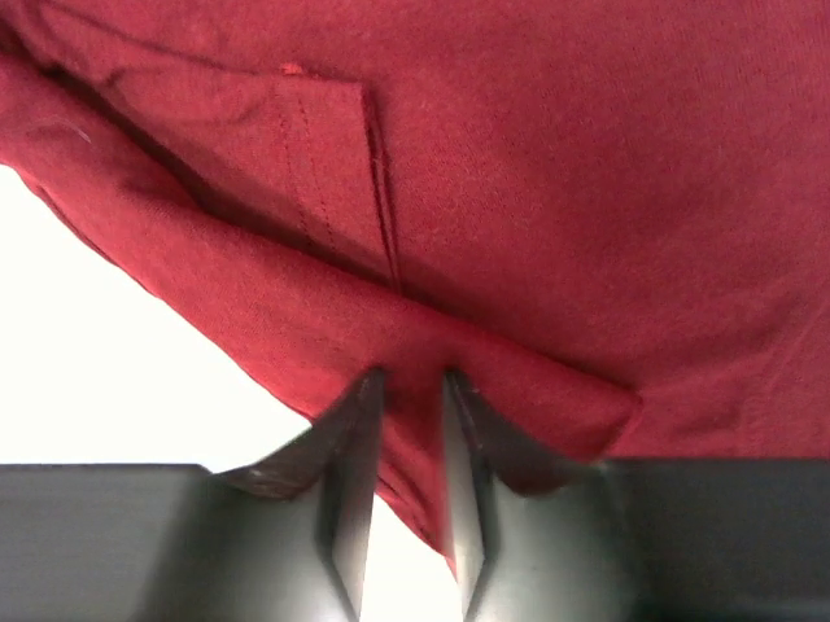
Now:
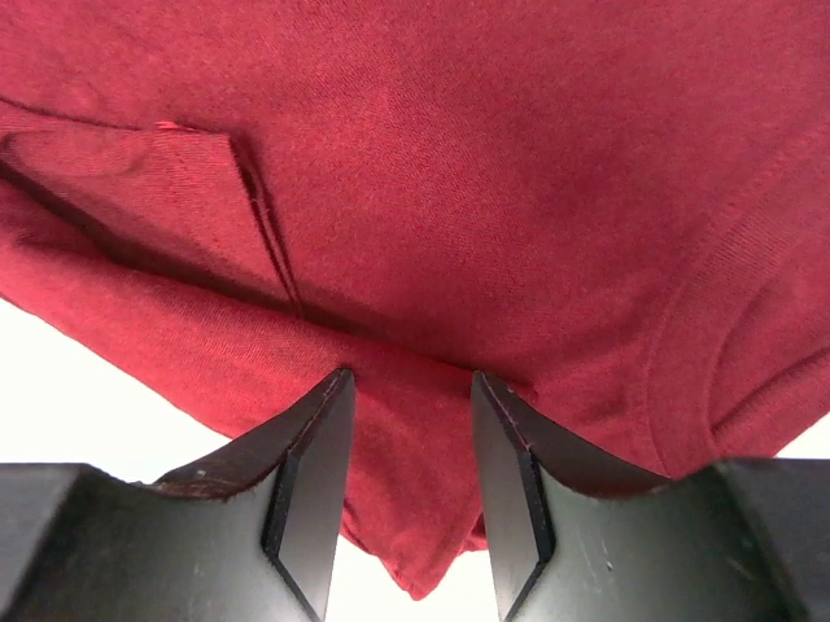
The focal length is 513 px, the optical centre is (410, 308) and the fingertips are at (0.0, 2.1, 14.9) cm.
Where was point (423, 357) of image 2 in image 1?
[526, 349]
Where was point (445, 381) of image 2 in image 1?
[547, 376]
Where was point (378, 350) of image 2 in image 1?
[484, 338]
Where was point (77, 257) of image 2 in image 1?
[181, 209]
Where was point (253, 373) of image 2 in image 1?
[346, 350]
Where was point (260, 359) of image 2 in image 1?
[359, 335]
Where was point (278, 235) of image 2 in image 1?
[390, 202]
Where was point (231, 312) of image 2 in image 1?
[336, 283]
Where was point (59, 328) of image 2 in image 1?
[146, 283]
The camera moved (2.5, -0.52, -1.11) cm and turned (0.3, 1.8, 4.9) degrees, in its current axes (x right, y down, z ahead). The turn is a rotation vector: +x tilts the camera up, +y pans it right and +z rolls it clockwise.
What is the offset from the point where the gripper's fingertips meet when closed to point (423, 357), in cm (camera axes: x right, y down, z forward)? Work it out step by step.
Match in image 1: (526, 349)
Lens distortion: small
Without the rotation = (526, 349) rotated by (-0.3, -1.8, -4.9) degrees = (512, 342)
Shift in x = 512 - 423 = 89 px
Pixels from centre = 512 - 410 = 102 px
Depth = (focal length * move right - pixels from centre * move ahead) / shift = (513 * 2.5 - 102 * (-1.11)) / 89 = (1282.5 - (-113.22)) / 89 = 1395.72 / 89 = 15.7 cm
Right of the camera = (x - centre x) * depth / focal length = (423 - 410) * 15.7 / 513 = 0.4 cm
Down from the camera = (y - centre y) * depth / focal length = (357 - 308) * 15.7 / 513 = 1.5 cm
From the fingertips = (right, down, depth) - fingertips = (0.4, 1.5, 15.7) - (0.0, 2.1, 14.9) = (0.4, -0.6, 0.8) cm
Would the fingertips close on that exact spot? maybe
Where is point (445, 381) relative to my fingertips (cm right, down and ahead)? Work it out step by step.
Match in image 1: (547, 376)
Lens distortion: small
Without the rotation = (547, 376) rotated by (-0.3, -1.8, -4.9) degrees = (535, 367)
Shift in x = 535 - 445 = 90 px
Pixels from centre = 535 - 410 = 125 px
Depth = (focal length * move right - pixels from centre * move ahead) / shift = (513 * 2.5 - 125 * (-1.11)) / 90 = (1282.5 - (-138.75)) / 90 = 1421.25 / 90 = 15.8 cm
Right of the camera = (x - centre x) * depth / focal length = (445 - 410) * 15.8 / 513 = 1.1 cm
Down from the camera = (y - centre y) * depth / focal length = (381 - 308) * 15.8 / 513 = 2.2 cm
From the fingertips = (right, down, depth) - fingertips = (1.1, 2.2, 15.8) - (0.0, 2.1, 14.9) = (1.1, 0.1, 0.9) cm
Would the fingertips close on that exact spot? yes
